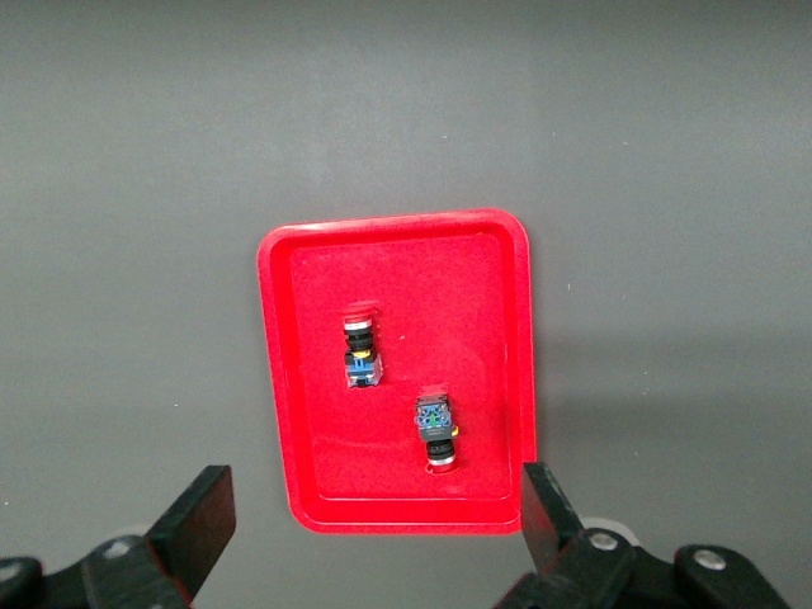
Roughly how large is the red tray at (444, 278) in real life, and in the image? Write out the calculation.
Real size ~ 33.2 cm
Edge pixels: (390, 217), (412, 533)
Apparent size = sqrt((412 - 390)**2 + (533 - 217)**2) = 317 px
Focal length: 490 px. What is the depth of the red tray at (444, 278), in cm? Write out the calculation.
Depth = focal length * real size / apparent size = 490 * 33.2 / 317 = 51.3 cm
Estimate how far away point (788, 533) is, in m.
0.499
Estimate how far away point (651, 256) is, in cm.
46.9
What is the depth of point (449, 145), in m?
0.473
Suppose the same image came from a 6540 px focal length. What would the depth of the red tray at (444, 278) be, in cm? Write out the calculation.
Depth = focal length * real size / apparent size = 6540 * 33.2 / 317 = 684.9 cm
